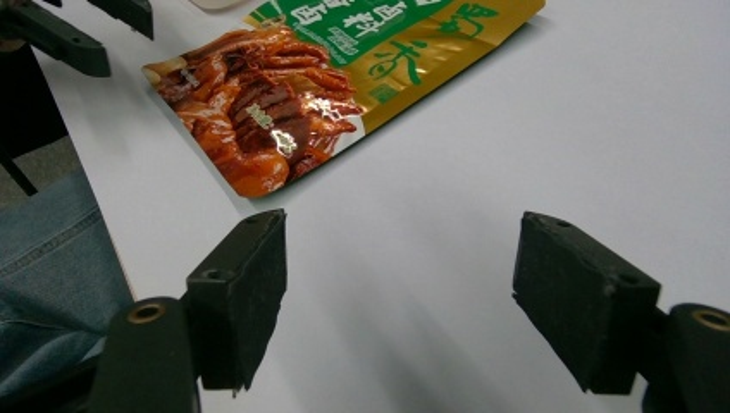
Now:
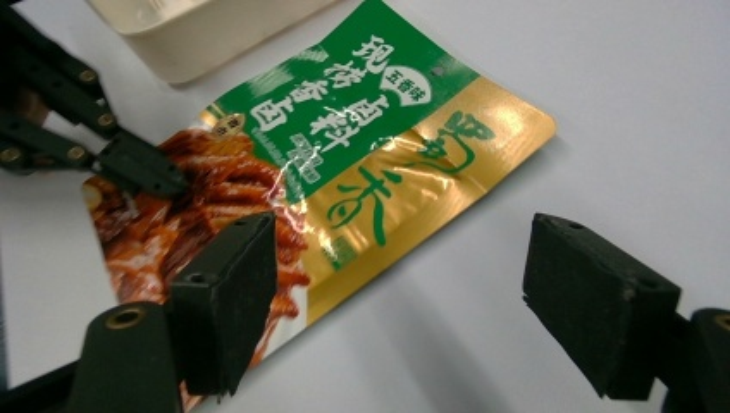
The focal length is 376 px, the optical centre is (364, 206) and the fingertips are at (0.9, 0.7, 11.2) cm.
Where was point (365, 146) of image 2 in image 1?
[392, 30]
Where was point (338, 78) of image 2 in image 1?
out of view
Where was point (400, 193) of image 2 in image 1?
[427, 53]
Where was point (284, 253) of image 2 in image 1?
[338, 94]
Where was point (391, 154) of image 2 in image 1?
[415, 32]
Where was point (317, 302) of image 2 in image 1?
[371, 121]
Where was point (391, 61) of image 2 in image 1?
out of view
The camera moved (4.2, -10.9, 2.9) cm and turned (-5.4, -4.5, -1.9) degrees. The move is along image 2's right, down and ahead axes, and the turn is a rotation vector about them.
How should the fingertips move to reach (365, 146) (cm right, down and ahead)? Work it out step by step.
Match in image 1: (392, 30)
Lens distortion: small
Corrected for the turn = (392, 30) rotated by (5.4, 4.5, 1.9) degrees = (431, -16)
Parallax in y = -16 - 146 = -162 px
Pixels from centre = -16 - 206 = -222 px
Depth = (focal length * move down - pixels from centre * move ahead) / parallax = (376 * (-10.9) - (-222) * 2.9) / (-162) = (-4098.4 - (-643.8)) / (-162) = -3454.6 / (-162) = 21.3 cm
Right of the camera = (x - centre x) * depth / focal length = (365 - 364) * 21.3 / 376 = 0.1 cm
Down from the camera = (y - centre y) * depth / focal length = (146 - 206) * 21.3 / 376 = -3.4 cm
Offset = (right, down, depth) - fingertips = (0.1, -3.4, 21.3) - (0.9, 0.7, 11.2) = (-0.8, -4.1, 10.1) cm
Between the fingers? no
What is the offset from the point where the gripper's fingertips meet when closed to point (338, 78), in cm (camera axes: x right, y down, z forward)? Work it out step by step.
Match in image 1: out of view, so can't triangulate
Estimated depth ~ 23.9 cm
Right of the camera = (x - centre x) * depth / focal length = (338 - 364) * 23.9 / 376 = -1.7 cm
Down from the camera = (y - centre y) * depth / focal length = (78 - 206) * 23.9 / 376 = -8.1 cm
Offset = (right, down, depth) - fingertips = (-1.7, -8.1, 23.9) - (0.9, 0.7, 11.2) = (-2.6, -8.8, 12.7) cm
Between the fingers? no
